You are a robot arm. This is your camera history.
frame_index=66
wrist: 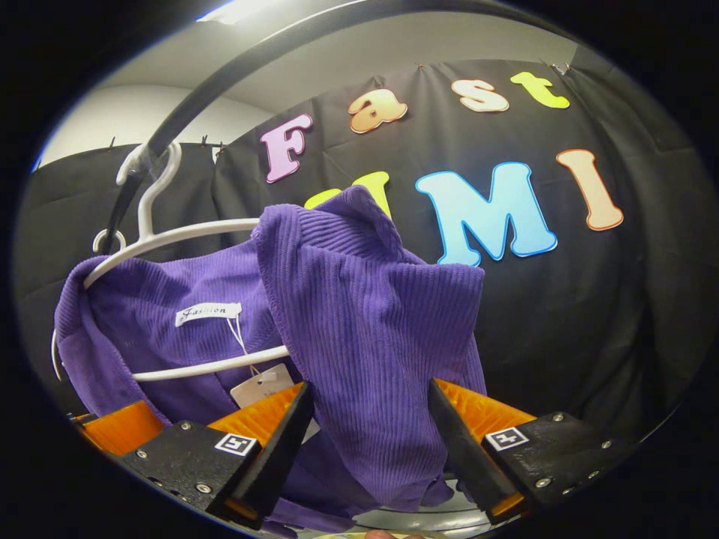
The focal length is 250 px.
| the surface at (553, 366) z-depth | 502 millimeters |
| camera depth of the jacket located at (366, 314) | 127 millimeters |
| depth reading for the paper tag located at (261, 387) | 137 millimeters |
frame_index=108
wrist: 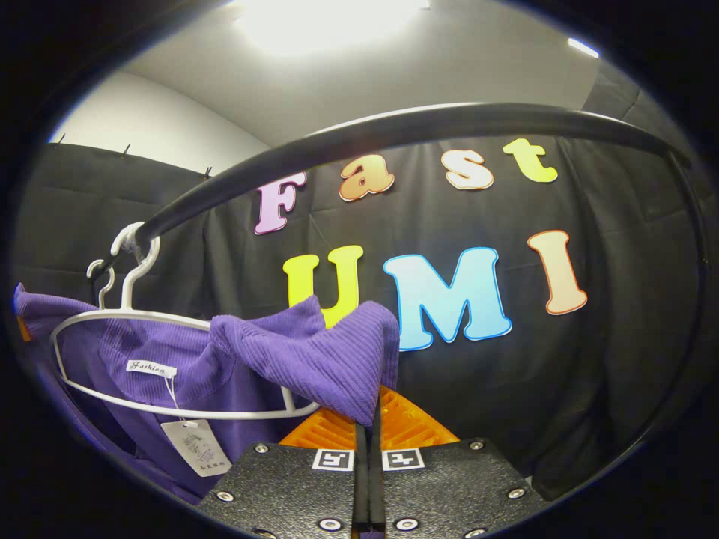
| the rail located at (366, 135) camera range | 81 millimeters |
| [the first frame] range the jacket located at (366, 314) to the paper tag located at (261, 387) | 96 millimeters |
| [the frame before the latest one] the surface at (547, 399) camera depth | 508 millimeters |
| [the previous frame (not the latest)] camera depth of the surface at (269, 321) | 146 millimeters |
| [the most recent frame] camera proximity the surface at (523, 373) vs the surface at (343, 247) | the surface at (523, 373) |
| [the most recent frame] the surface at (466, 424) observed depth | 516 millimeters |
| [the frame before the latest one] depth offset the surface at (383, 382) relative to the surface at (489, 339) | -455 millimeters |
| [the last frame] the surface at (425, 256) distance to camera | 722 millimeters |
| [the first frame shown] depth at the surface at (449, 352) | 134 millimeters |
